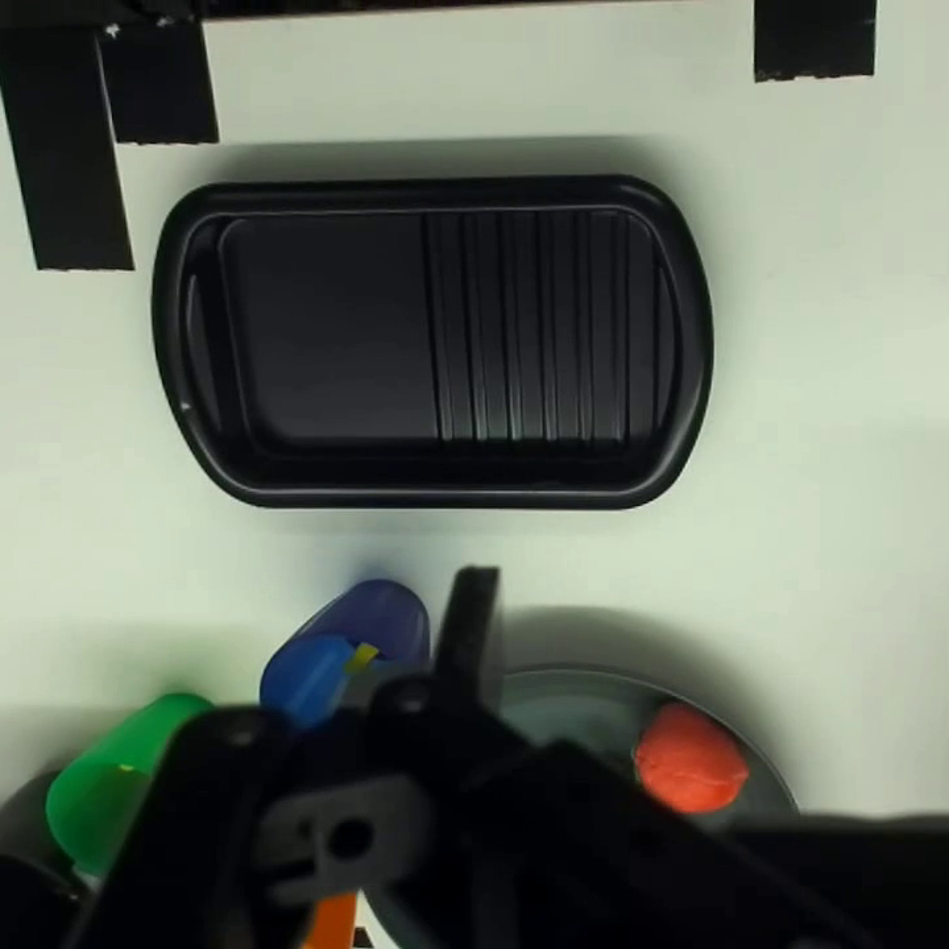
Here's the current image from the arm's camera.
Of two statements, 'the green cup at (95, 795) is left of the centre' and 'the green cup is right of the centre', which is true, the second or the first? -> The first
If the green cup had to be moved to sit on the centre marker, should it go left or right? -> Right
